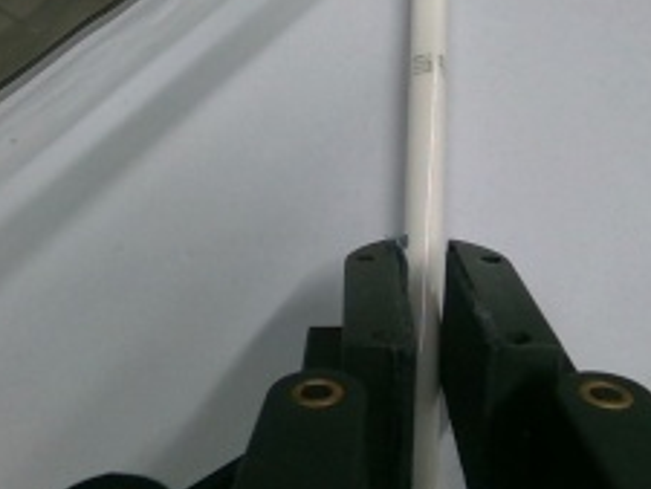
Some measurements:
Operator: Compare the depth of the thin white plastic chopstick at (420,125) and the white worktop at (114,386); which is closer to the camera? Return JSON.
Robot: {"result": "white worktop"}
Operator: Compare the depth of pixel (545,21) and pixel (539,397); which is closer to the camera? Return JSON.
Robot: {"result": "pixel (539,397)"}
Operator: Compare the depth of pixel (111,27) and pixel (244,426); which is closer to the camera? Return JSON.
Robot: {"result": "pixel (244,426)"}
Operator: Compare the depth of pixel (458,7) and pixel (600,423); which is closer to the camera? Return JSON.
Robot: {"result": "pixel (600,423)"}
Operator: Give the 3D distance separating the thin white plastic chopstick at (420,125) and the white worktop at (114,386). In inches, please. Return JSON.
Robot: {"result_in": 3.1}
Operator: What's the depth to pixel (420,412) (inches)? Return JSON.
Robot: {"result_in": 3.6}
